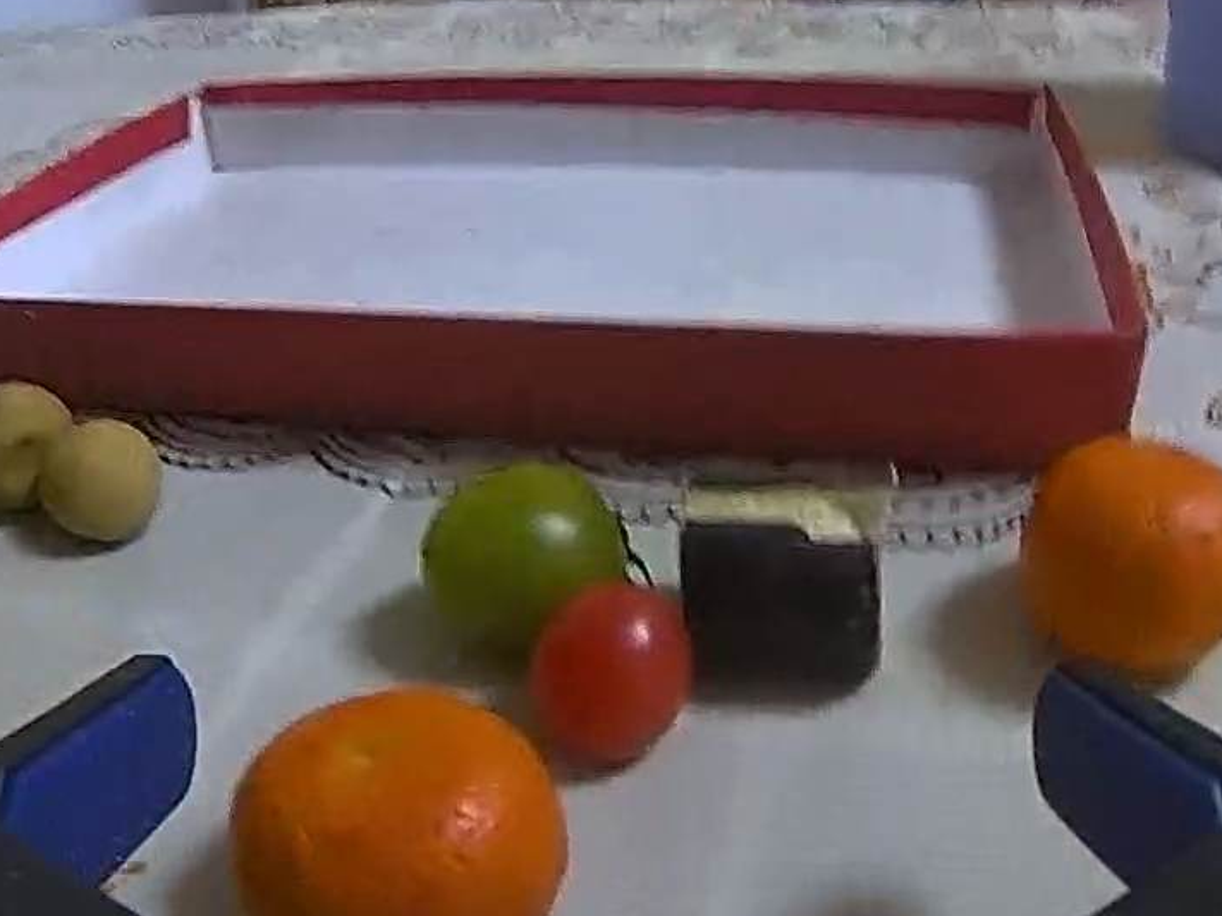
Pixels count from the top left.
With x increasing rightward in the image, would sorting the list [the orange fruit at (x=396, y=829), the red tomato at (x=607, y=674)] by ascending x leave it unchanged?
yes
If the orange fruit at (x=396, y=829) were nudged slightly to the right from the camera's view, would the orange fruit at (x=396, y=829) and the red tomato at (x=607, y=674) end up closer together or further apart?
closer together
Moving your eyes downward from the top of the picture, which do you hit first: the red tomato at (x=607, y=674) or the green tomato at (x=530, y=535)?
the green tomato
